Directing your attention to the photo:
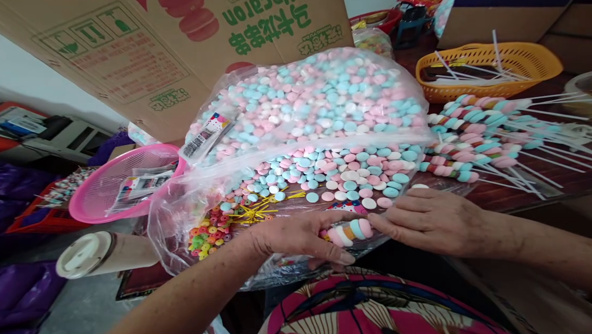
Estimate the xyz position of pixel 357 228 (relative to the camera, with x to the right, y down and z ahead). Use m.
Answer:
(0.073, 0.096, 0.209)

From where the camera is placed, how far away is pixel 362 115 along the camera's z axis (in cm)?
35.9

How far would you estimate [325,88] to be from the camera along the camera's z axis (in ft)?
1.23

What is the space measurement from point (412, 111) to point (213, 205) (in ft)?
1.65

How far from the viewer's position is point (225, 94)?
441mm

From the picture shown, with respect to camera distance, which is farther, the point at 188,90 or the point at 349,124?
the point at 188,90

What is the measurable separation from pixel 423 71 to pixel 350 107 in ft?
1.09

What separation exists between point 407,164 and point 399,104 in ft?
0.53

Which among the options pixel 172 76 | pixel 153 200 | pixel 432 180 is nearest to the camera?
pixel 153 200

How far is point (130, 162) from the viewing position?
1.28 meters

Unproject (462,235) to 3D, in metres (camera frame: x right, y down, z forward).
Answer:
(0.145, 0.079, 0.158)

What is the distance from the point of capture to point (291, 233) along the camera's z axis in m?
0.20

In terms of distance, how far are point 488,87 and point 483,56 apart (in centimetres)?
19.1

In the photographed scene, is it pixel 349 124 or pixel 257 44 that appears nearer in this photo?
pixel 349 124

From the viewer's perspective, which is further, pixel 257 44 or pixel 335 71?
pixel 257 44

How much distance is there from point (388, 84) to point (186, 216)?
0.56 m

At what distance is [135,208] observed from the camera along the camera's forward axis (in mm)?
357

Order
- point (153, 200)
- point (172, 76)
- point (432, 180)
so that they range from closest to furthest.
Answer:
point (153, 200)
point (432, 180)
point (172, 76)

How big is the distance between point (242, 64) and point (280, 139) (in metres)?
0.32

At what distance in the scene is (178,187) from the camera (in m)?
0.36

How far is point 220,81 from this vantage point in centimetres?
42.9

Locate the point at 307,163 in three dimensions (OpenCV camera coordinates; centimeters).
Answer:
(2.6, -1.2, 39.1)

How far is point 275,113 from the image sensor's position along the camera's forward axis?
38.0 centimetres
